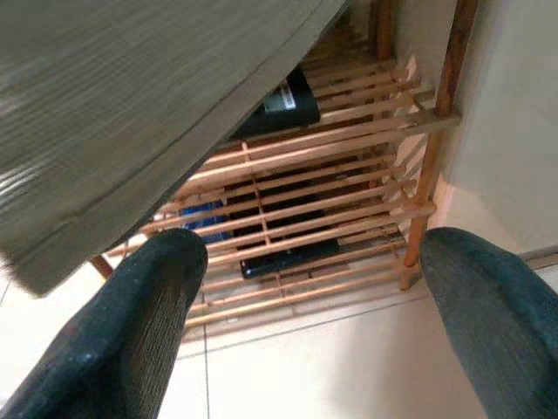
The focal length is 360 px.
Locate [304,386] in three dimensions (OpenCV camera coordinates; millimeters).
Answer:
(46, 348, 700)

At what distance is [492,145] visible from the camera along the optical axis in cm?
52.5

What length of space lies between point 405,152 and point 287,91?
272 mm

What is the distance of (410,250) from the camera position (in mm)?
757

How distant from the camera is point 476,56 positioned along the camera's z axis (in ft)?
1.43

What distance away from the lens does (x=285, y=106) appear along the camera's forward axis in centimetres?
48.4

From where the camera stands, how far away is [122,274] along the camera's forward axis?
0.236 ft

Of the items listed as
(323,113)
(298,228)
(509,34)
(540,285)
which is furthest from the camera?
(298,228)

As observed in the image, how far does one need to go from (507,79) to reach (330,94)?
9.38 inches

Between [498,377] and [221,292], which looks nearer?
[498,377]

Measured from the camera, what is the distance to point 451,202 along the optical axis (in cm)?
62.4

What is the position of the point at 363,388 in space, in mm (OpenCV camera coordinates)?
(159, 348, 689)

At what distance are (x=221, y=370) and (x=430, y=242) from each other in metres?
0.73

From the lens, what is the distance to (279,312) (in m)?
0.80

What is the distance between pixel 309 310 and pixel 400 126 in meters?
0.46

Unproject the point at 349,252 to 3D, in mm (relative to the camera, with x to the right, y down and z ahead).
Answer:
(156, 98, 818)

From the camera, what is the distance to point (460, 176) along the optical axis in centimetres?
57.0

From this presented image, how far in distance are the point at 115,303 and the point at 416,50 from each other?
1.879 ft

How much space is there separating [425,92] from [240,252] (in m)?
0.43

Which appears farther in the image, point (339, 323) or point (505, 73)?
point (339, 323)

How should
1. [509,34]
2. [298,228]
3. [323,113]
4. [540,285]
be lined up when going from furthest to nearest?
[298,228] → [323,113] → [509,34] → [540,285]

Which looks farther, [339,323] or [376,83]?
[339,323]

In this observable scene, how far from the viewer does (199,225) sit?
2.316ft
